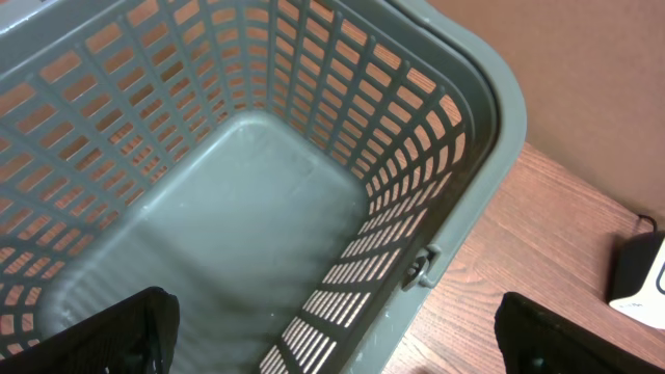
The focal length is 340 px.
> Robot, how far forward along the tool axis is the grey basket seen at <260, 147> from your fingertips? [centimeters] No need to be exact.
37 centimeters
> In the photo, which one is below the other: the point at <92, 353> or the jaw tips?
The point at <92, 353>
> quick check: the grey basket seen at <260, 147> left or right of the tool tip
Left
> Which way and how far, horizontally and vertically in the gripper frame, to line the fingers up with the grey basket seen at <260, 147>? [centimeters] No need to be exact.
10 centimeters left, 8 centimeters down
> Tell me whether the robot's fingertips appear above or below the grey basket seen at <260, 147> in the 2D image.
Below
